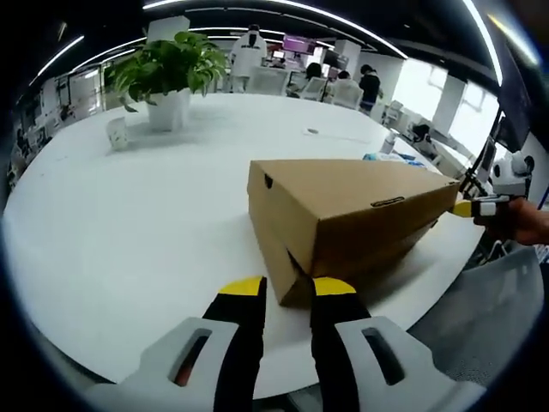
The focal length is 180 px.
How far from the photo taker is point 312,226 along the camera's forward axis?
0.099m

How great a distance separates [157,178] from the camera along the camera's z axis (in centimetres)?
29.8

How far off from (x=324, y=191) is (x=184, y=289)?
0.186 meters

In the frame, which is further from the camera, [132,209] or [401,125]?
[401,125]

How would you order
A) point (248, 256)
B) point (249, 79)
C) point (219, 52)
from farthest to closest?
point (249, 79) > point (219, 52) > point (248, 256)

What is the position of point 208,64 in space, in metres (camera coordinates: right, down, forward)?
(-0.223, -0.421, 0.407)

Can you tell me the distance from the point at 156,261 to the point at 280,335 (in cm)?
17.6

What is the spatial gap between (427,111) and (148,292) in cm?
584.4

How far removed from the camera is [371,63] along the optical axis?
4.463 meters

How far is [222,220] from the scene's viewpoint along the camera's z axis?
259mm

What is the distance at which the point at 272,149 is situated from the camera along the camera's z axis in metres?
0.439

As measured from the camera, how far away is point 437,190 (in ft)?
0.487

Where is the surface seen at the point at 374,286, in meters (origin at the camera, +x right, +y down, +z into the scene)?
(0.131, 0.118, 0.218)

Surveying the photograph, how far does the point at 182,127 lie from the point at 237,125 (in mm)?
178

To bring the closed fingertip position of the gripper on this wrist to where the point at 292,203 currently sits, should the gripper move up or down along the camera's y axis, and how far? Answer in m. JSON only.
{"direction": "up", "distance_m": 0.050}

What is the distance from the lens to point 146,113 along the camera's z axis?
1.845ft

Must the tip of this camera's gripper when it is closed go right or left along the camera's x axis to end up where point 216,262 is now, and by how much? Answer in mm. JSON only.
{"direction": "left", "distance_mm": 79}

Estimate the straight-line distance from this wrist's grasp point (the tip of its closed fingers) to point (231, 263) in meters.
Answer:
0.111

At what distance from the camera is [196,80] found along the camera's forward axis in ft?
1.096

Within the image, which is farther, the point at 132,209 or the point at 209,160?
the point at 209,160

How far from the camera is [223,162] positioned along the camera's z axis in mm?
365

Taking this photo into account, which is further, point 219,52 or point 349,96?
point 349,96

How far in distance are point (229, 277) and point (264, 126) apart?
483mm

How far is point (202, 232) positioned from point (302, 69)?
3.820 metres

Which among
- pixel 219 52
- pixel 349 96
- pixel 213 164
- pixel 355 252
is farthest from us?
pixel 349 96

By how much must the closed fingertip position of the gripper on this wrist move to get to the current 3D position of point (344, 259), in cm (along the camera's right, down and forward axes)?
(4.4, -1.3, -1.0)

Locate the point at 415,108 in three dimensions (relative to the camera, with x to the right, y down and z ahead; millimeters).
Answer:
(3796, -2694, 3661)
